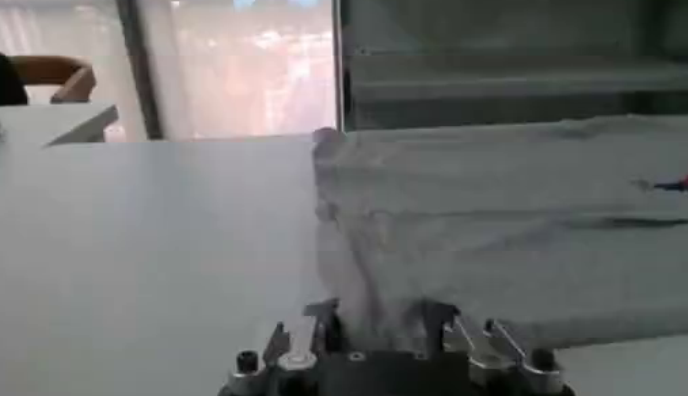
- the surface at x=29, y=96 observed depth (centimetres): 156.1
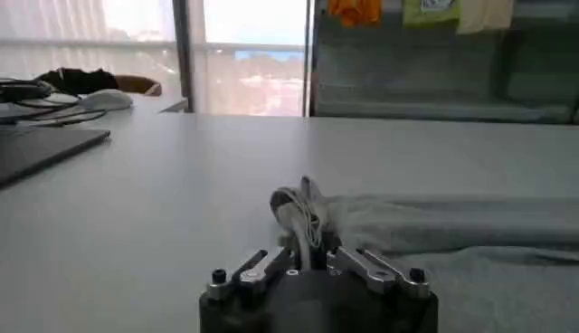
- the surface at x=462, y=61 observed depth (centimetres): 143.3
